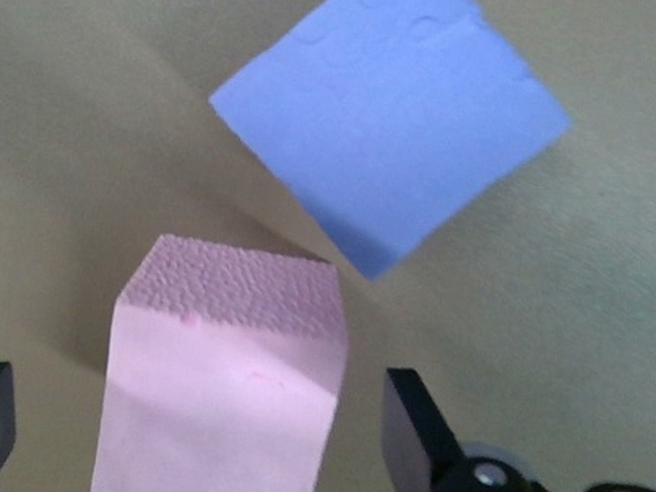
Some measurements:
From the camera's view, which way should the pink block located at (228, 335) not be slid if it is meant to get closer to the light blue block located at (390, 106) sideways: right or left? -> left
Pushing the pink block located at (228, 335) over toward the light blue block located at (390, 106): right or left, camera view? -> right
